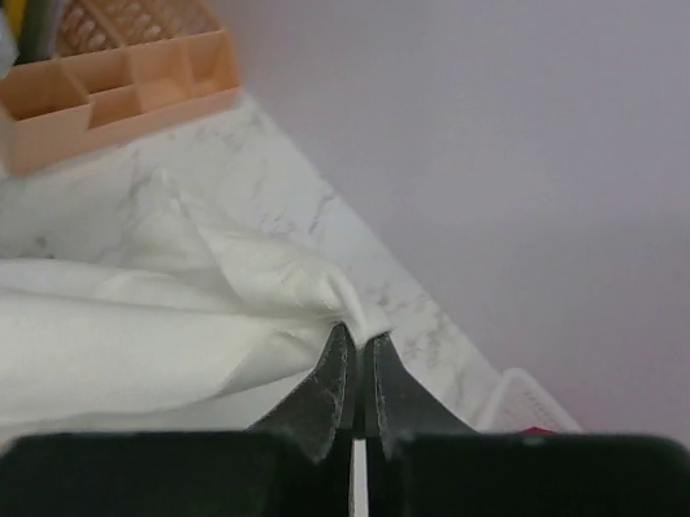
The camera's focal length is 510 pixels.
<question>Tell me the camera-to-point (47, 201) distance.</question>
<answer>570 mm</answer>
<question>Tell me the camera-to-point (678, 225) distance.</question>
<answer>548 mm</answer>
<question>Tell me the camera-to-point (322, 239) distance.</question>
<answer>747 mm</answer>
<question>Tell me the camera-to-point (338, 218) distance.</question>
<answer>783 mm</answer>
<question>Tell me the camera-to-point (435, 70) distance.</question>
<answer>621 mm</answer>
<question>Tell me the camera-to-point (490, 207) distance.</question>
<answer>669 mm</answer>
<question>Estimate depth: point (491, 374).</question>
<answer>793 mm</answer>
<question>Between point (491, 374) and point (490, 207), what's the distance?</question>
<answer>284 mm</answer>
